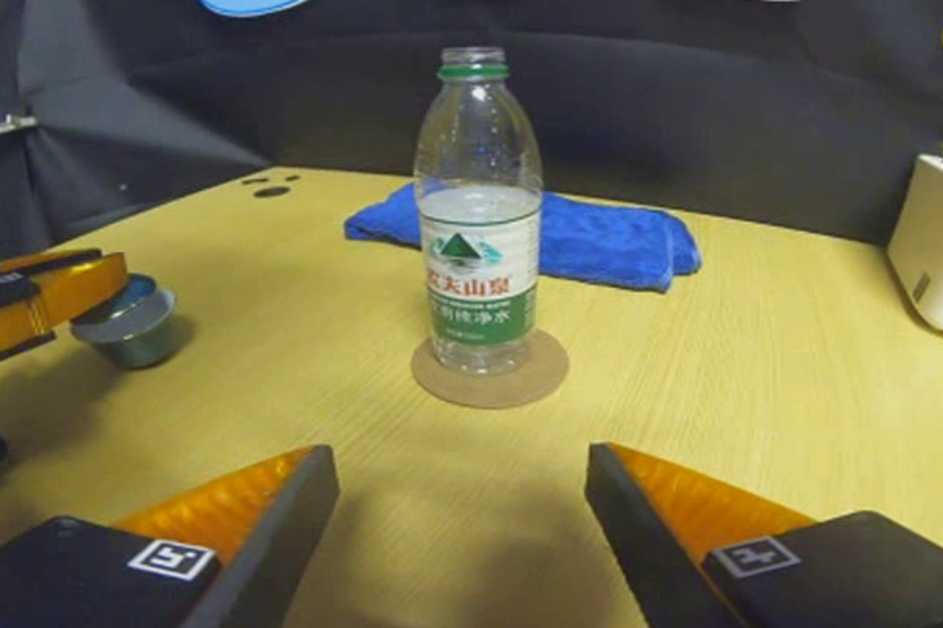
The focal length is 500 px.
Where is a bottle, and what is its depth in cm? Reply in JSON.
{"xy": [476, 141], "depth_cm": 22.4}
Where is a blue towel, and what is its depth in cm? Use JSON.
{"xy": [594, 251], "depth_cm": 39.8}
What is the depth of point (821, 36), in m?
0.325
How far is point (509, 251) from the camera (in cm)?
25.1
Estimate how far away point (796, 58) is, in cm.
35.4
